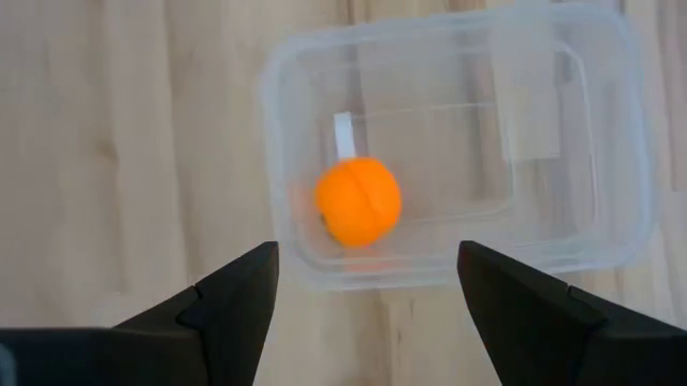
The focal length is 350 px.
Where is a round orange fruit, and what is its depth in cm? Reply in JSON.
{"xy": [356, 202], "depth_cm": 19.6}
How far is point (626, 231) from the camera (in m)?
0.239
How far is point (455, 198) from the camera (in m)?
0.245
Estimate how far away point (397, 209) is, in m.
0.204
